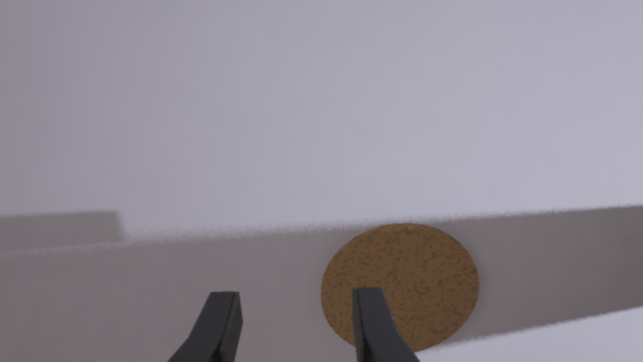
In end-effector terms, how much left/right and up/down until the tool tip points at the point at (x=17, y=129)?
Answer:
0.134 meters left, 0.045 meters up
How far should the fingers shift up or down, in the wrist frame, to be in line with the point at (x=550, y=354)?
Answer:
0.102 meters down
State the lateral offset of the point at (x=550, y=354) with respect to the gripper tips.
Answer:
0.154 meters right
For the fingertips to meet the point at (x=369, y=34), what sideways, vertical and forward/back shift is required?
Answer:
0.031 meters right, 0.088 meters up, 0.073 meters forward
